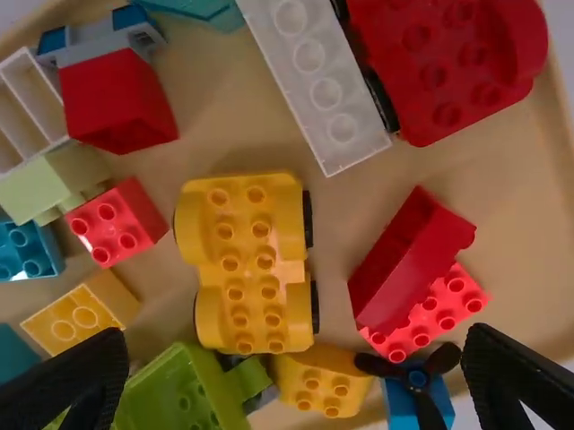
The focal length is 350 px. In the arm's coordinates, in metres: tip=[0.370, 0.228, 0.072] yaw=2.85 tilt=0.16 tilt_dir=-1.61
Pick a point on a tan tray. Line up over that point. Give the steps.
Tan tray: at (511, 224)
Spot straight below the gripper: (301, 253)
Offset right in the image ≈ 0.105 m
Offset up in the image ≈ 0.005 m
Image right, in the arm's axes = (cos(yaw), sin(yaw)) = (cos(2.85), sin(2.85)) = (-0.958, 0.287)
Image up, in the arm's axes = (-sin(yaw), cos(yaw)) = (-0.287, -0.958)
Move = offset right · image right + offset up · image up = 0.105 · (-0.958, 0.287) + 0.005 · (-0.287, -0.958) = (-0.102, 0.025) m
Target = tip + move = (0.370, 0.228) + (-0.102, 0.025) = (0.268, 0.253) m
Length of the move = √((-0.102)² + 0.025²) = 0.105 m
Lined up before moving (within 0.02 m)? 0.105 ≥ 0.02, so no
